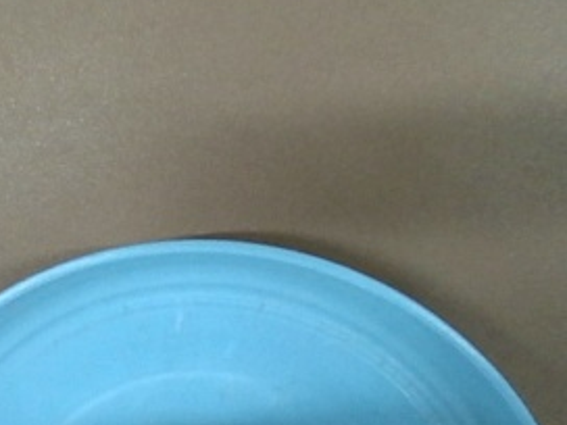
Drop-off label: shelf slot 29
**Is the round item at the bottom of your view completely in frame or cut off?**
It is cut off, with only its upper part in view.

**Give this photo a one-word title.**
Plate

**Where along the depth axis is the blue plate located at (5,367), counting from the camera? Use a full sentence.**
The blue plate located at (5,367) is at a depth of 21.5 cm.

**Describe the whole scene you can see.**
A light blue round plate with a raised rim sits at the bottom of the view, partly out of frame. The rest of the view is a plain brownish surface with soft shadows across it.

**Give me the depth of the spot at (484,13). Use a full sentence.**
The range from the camera to the spot at (484,13) is 22.6 cm.

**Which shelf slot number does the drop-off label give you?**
The label gives shelf slot 29.

